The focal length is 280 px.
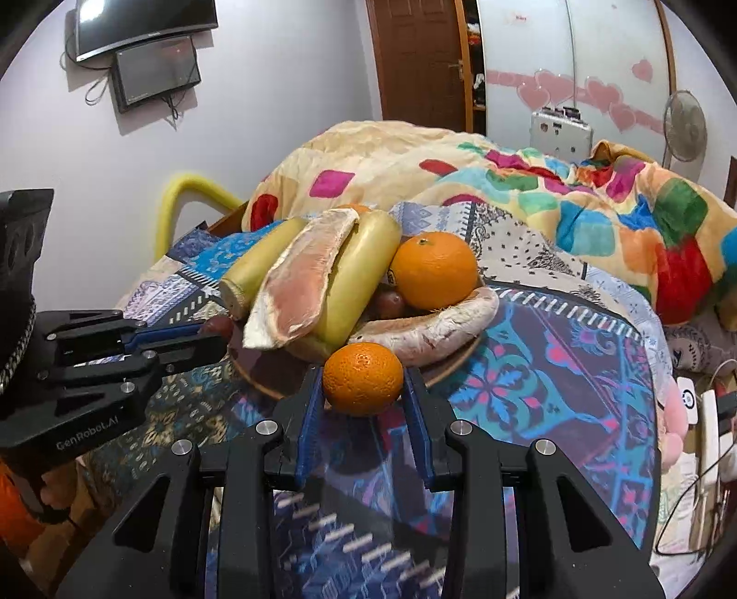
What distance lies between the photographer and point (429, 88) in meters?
1.895

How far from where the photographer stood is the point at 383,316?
0.614ft

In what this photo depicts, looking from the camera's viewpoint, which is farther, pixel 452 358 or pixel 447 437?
pixel 452 358

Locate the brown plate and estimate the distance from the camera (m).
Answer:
(454, 364), 0.144 m

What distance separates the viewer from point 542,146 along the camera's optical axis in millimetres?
1129

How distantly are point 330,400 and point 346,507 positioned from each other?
60mm

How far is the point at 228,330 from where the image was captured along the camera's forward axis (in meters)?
0.158

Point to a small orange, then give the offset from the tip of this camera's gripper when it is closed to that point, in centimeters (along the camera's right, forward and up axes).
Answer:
(363, 378), offset (0.0, -2.6, 1.0)

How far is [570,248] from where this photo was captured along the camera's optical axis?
363mm

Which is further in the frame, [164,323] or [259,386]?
[164,323]

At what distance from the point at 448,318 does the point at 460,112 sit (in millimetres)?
2541

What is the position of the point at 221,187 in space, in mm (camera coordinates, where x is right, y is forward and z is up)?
(-692, 1213, 591)

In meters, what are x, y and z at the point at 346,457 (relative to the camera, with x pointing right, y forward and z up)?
(-0.007, 0.134, -0.079)

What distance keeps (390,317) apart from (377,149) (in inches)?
24.03

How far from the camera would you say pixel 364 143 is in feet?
2.129

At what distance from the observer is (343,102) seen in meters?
1.886

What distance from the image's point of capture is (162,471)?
0.169 feet

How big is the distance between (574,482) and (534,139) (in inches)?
66.90

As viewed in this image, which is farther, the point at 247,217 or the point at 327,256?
the point at 247,217
